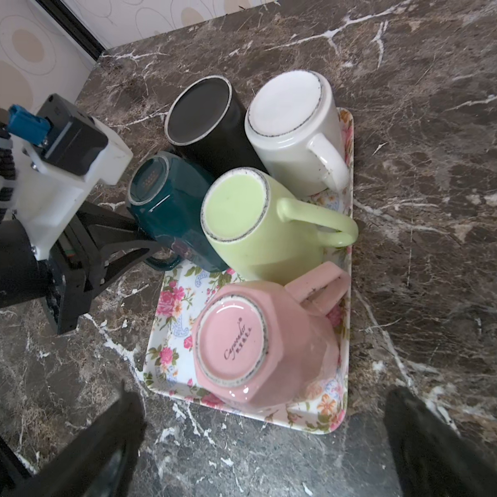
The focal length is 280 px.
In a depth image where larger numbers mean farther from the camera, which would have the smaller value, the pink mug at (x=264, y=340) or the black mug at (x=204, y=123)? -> The pink mug.
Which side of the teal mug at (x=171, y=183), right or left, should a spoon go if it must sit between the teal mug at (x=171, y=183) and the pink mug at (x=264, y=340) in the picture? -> Right.
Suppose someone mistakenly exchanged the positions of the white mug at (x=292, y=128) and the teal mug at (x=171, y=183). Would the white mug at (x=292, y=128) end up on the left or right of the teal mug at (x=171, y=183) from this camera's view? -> Left.
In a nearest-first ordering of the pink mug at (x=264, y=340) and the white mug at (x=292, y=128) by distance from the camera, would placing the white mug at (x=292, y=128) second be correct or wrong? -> Correct.
